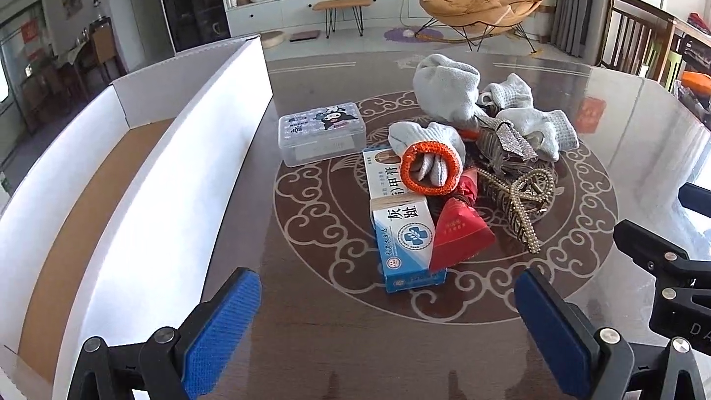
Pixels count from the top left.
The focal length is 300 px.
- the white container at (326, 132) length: 87 millimetres.
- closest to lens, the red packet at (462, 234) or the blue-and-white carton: The red packet.
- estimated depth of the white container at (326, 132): 293 millimetres.
